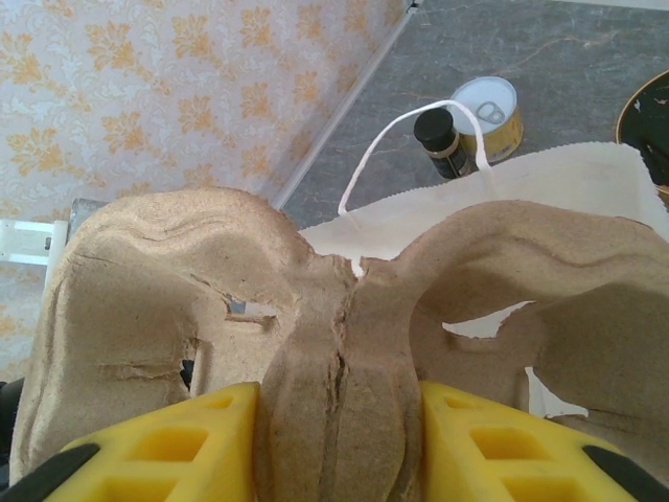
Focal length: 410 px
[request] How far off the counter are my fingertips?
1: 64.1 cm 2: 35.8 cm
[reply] 2
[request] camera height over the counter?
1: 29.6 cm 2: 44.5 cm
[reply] 2
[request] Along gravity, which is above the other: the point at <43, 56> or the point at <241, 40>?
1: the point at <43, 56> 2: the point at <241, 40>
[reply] 1
